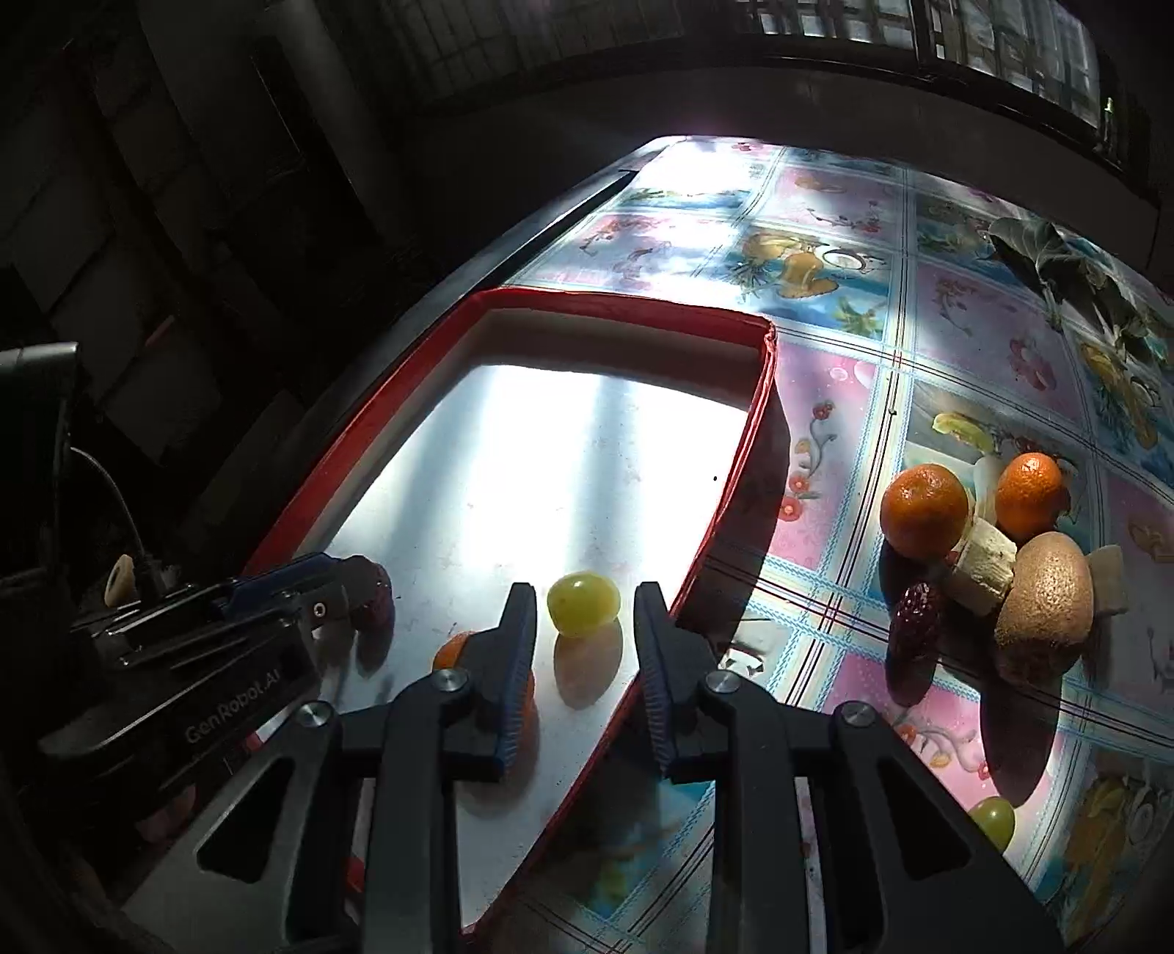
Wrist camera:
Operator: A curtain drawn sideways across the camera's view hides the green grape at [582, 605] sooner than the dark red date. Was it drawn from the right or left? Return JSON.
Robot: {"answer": "right"}
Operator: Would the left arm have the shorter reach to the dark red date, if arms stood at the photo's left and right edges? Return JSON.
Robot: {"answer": "yes"}
